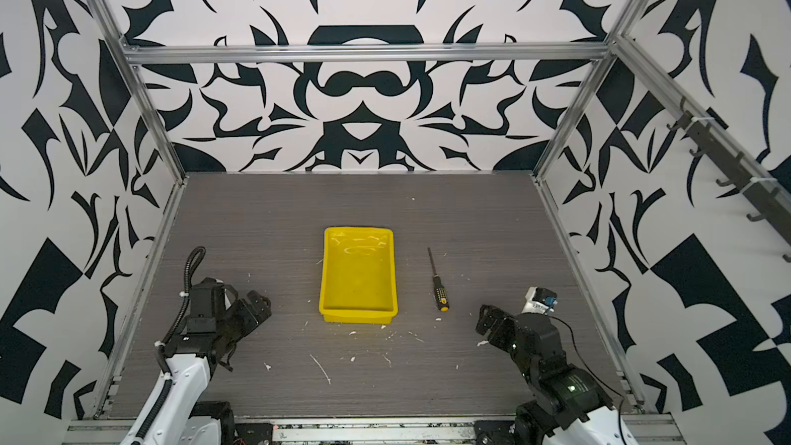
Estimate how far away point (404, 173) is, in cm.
127.2
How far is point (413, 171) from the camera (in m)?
1.275
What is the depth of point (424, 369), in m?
0.850
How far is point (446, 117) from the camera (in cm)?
114.1
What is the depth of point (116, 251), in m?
0.957
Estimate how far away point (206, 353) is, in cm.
59.5
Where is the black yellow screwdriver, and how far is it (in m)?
(442, 296), 0.934 m
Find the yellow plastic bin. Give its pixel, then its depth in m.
(358, 262), 1.021 m
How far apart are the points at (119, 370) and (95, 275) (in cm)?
22.2
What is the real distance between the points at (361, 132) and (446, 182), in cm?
32.7
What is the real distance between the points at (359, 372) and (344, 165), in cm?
66.3
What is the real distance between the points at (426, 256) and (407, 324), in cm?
20.6
